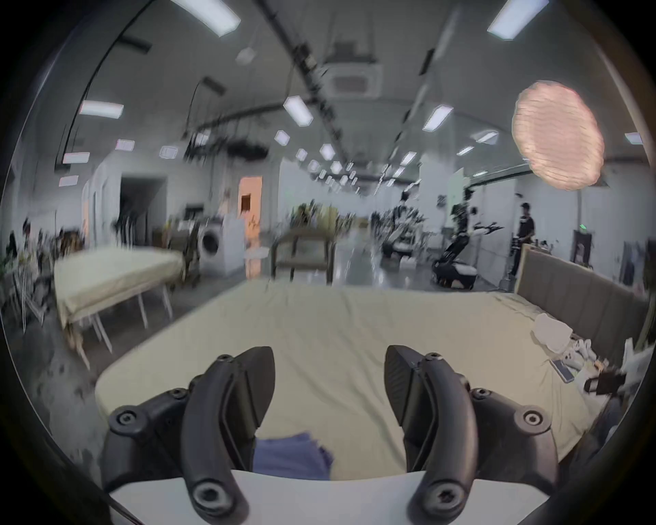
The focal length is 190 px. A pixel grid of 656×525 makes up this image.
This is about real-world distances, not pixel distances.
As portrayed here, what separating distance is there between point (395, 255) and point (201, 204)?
7.359 m

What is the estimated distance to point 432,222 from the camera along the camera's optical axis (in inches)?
217.53

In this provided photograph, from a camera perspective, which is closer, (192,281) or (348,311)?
(348,311)

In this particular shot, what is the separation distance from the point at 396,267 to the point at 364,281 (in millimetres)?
1156

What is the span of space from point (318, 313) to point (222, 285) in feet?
6.498

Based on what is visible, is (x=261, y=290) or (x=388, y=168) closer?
(x=261, y=290)

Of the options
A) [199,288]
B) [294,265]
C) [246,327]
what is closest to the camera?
[246,327]

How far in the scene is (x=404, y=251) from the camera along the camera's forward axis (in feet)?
13.122

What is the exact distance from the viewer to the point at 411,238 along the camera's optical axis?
4.344m

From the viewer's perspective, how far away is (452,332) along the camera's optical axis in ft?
2.257

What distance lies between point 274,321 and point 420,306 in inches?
28.99

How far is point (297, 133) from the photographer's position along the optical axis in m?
6.707

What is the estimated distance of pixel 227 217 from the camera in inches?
100.31

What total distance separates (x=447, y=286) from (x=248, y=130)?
8300 mm

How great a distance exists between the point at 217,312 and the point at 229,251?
7.072 feet

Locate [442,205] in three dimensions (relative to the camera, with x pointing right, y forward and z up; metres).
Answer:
(3.651, 5.318, 1.819)

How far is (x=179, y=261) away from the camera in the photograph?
1332mm

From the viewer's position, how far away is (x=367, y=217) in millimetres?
7583

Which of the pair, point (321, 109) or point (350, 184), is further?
point (350, 184)

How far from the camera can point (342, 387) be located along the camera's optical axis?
453 mm

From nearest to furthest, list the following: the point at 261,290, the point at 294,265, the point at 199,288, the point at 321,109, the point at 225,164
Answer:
the point at 261,290 → the point at 294,265 → the point at 199,288 → the point at 321,109 → the point at 225,164

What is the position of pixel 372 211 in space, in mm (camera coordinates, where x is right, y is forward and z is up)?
(1776, 7545, 2076)

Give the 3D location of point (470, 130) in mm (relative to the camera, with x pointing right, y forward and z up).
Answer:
(5423, 4885, 5058)
